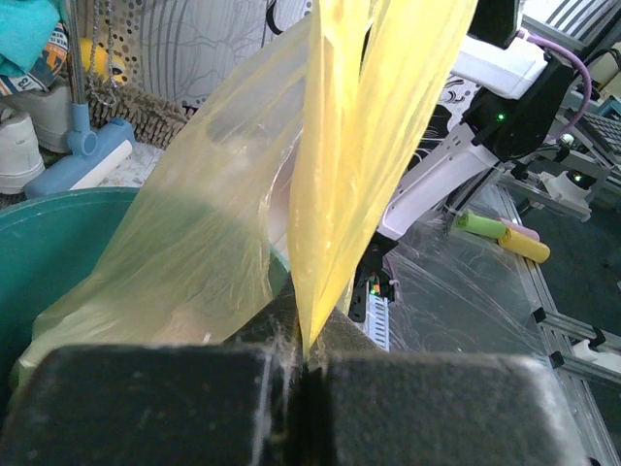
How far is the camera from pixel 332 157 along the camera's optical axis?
0.094m

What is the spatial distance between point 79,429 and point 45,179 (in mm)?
626

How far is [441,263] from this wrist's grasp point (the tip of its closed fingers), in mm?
758

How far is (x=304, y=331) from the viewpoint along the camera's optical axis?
8.6cm

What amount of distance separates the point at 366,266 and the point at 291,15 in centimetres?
50.1

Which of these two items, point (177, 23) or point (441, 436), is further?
point (177, 23)

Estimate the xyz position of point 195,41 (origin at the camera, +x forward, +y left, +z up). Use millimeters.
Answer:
(776, 240, 412)

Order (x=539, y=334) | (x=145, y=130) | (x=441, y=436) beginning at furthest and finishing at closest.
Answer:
(x=539, y=334) > (x=145, y=130) > (x=441, y=436)

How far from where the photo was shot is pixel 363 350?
7.5 centimetres

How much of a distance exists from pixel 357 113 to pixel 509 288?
3.058ft

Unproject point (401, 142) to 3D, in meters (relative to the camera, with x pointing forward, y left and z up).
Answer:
(0.096, -0.023, 0.025)

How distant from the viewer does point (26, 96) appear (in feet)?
1.652

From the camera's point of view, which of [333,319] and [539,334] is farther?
[539,334]

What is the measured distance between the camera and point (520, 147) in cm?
42.8

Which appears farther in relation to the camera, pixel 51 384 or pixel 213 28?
pixel 213 28

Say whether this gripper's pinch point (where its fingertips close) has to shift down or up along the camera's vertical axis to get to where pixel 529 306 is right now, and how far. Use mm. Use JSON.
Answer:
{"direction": "down", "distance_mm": 142}

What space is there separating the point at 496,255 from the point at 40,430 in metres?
1.048

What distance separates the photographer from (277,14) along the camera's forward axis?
28.34 inches

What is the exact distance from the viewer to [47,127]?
54.7 centimetres

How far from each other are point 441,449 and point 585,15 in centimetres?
86.7

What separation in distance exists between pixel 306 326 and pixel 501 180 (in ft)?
4.406

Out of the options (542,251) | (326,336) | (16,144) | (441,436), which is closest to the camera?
(441,436)

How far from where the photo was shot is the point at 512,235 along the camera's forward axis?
38.62 inches

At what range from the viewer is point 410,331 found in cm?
68.5

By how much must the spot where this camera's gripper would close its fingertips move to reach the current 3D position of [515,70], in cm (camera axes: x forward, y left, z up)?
(22.6, -20.9, 18.6)

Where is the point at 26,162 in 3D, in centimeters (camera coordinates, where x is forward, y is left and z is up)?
(50.6, 38.7, 10.4)

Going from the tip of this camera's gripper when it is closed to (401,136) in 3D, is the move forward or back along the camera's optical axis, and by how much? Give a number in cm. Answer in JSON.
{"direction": "back", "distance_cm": 5.4}
